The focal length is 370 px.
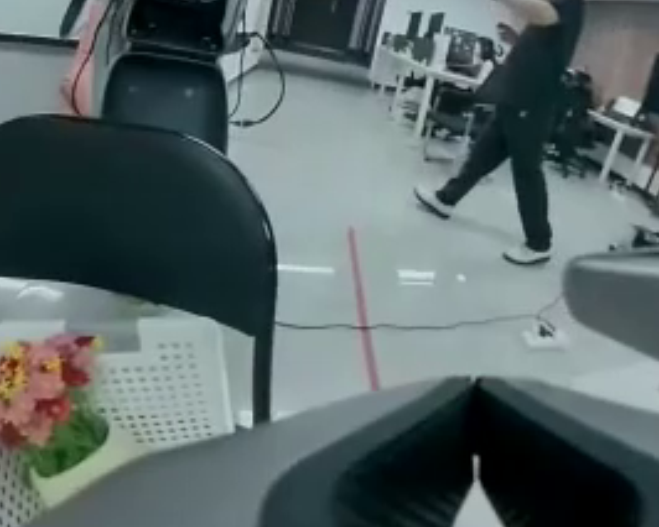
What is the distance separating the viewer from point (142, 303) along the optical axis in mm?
440

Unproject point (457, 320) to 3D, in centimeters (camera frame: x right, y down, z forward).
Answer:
(47.2, 23.0, 138.3)

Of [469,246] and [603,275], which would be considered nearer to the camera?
[603,275]

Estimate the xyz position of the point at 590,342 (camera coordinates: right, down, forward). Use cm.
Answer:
(102.5, 37.3, 128.0)

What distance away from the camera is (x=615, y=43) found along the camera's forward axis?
350.4 cm

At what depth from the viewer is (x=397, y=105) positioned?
3.885m

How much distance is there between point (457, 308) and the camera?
144.9cm

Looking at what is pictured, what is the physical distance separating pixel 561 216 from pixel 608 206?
914mm

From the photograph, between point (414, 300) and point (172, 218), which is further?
point (414, 300)

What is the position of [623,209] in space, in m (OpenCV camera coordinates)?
(2.693, -0.433, 2.730)

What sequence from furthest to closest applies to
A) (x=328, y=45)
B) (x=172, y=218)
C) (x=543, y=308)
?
(x=328, y=45) > (x=543, y=308) > (x=172, y=218)

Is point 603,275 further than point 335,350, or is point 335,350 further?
point 335,350

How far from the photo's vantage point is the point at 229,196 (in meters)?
0.409

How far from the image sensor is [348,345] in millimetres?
1261

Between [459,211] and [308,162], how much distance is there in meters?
1.073

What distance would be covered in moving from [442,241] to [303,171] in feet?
3.324

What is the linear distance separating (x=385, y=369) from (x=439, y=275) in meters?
0.607

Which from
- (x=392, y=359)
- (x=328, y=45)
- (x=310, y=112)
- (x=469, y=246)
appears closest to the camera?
(x=392, y=359)

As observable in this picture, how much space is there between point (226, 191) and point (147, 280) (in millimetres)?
131

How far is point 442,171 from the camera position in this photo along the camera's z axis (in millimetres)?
2787

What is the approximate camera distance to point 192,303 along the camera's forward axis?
42.6 centimetres

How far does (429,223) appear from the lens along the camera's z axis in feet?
6.654

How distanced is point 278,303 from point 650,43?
5.163 metres
